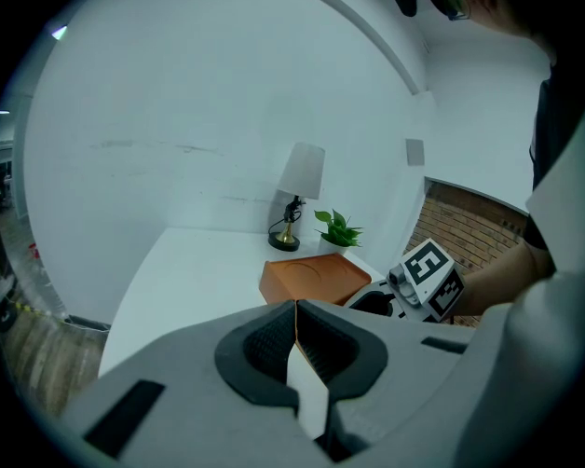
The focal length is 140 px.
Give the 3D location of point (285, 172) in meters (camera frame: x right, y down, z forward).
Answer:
(-0.024, -0.207, 0.453)

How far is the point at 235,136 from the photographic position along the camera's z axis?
0.417 meters

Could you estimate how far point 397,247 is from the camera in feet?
3.546

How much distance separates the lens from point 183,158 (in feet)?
1.223

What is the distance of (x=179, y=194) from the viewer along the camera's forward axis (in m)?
0.412

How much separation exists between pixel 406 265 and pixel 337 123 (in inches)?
27.17

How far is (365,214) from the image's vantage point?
2.996 feet

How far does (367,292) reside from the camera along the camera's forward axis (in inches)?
8.93

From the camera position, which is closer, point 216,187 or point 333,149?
point 216,187

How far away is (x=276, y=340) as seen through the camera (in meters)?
0.073

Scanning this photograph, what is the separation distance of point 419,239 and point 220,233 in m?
1.548

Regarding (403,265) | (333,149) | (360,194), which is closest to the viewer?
(403,265)

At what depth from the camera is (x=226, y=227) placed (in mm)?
542

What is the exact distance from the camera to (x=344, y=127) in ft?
1.887

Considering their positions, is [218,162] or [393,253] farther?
[393,253]

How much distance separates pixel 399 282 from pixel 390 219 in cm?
118.6

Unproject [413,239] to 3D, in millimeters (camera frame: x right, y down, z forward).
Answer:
(1143, 53, 1094)

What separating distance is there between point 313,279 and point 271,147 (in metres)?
0.490

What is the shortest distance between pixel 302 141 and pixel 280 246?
446 mm

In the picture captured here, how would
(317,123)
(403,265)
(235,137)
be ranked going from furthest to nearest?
1. (317,123)
2. (235,137)
3. (403,265)

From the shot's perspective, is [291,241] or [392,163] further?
[392,163]

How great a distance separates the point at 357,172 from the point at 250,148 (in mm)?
594

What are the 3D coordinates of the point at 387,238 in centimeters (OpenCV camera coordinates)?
(85.2, 4.0, 113.0)
